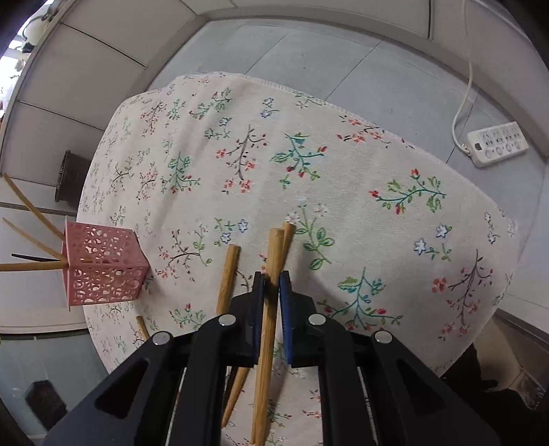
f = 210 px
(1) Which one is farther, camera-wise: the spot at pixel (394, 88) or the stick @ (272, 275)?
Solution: the spot at pixel (394, 88)
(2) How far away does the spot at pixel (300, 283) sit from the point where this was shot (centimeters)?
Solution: 14.2 cm
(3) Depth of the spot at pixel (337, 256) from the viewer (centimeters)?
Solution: 13.3 cm
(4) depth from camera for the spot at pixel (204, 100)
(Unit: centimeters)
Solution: 19.7 cm
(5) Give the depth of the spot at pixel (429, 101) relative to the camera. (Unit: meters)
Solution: 0.325 m
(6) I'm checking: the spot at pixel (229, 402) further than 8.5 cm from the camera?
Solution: yes
